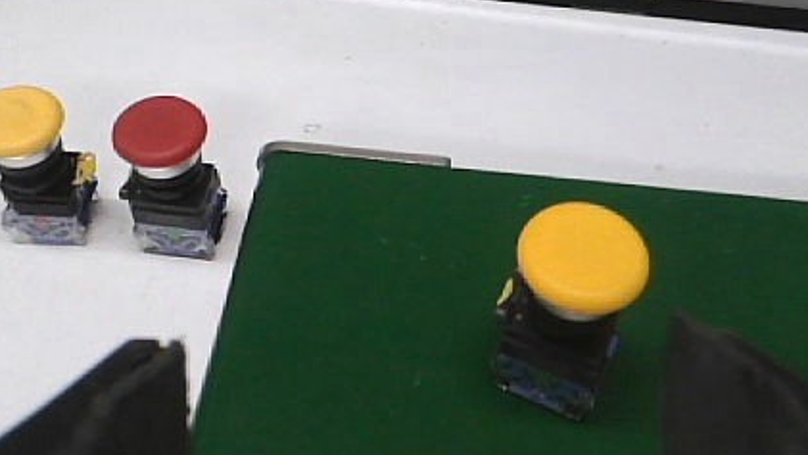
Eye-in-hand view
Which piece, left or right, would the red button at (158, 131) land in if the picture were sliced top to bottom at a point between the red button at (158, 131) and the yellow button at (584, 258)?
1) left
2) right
1
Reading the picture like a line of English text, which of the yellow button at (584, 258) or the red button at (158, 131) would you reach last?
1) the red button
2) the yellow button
2
